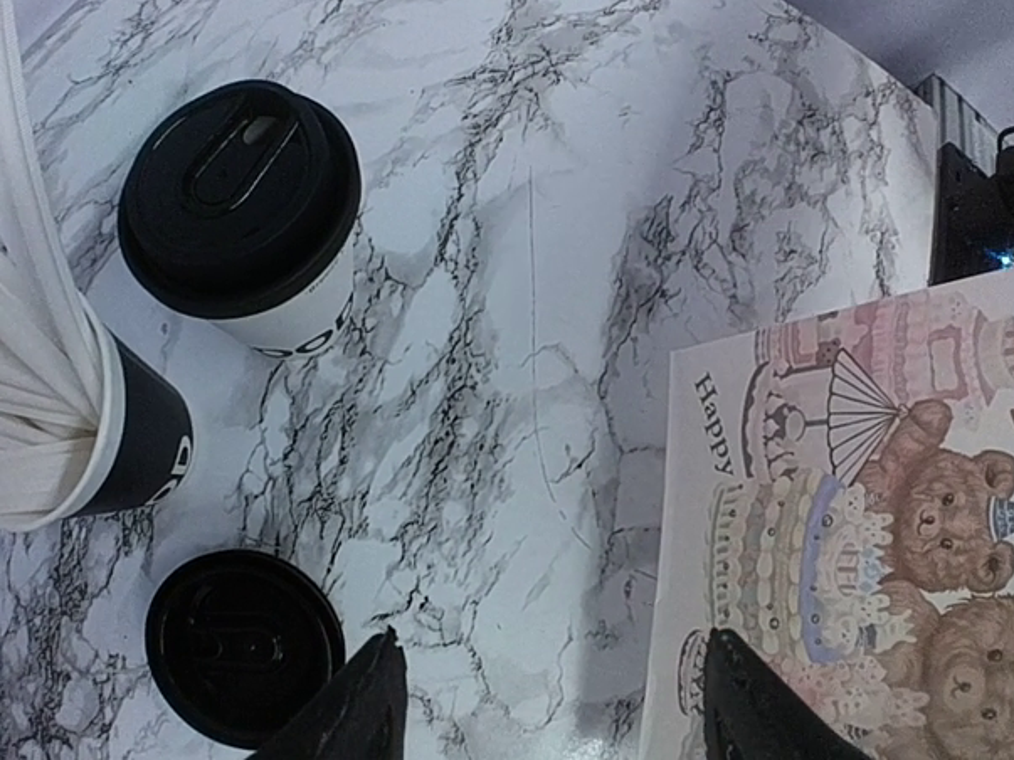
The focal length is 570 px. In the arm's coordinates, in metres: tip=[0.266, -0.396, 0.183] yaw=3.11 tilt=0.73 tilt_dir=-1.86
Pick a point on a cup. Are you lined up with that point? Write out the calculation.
Cup: pixel (143, 448)
Going straight down, the gripper lands at: (473, 578)
Error right in the image ≈ -0.134 m
Error up in the image ≈ 0.047 m
Image right, in the arm's axes = (cos(yaw), sin(yaw)) = (cos(3.11), sin(3.11)) = (-1.000, 0.032)
Image up, in the arm's axes = (-sin(yaw), cos(yaw)) = (-0.032, -1.000)
Move = error right · image right + error up · image up = -0.134 · (-1.000, 0.032) + 0.047 · (-0.032, -1.000) = (0.132, -0.051) m
New position = tip + move = (0.266, -0.396) + (0.132, -0.051) = (0.398, -0.447) m
Length of the move = √(0.132² + (-0.051)²) = 0.142 m
Lined up (within 0.02 m)? 0.142 ≥ 0.02, so no
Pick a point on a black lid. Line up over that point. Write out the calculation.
Black lid: pixel (244, 638)
Going straight down, the gripper lands at: (473, 578)
Error right in the image ≈ -0.106 m
Error up in the image ≈ -0.030 m
Image right, in the arm's axes = (cos(yaw), sin(yaw)) = (cos(3.11), sin(3.11)) = (-1.000, 0.032)
Image up, in the arm's axes = (-sin(yaw), cos(yaw)) = (-0.032, -1.000)
Move = error right · image right + error up · image up = -0.106 · (-1.000, 0.032) + (-0.030) · (-0.032, -1.000) = (0.107, 0.027) m
New position = tip + move = (0.266, -0.396) + (0.107, 0.027) = (0.373, -0.369) m
Length of the move = √(0.107² + 0.027²) = 0.110 m
Lined up to begin with (within 0.02 m)? 0.110 ≥ 0.02, so no
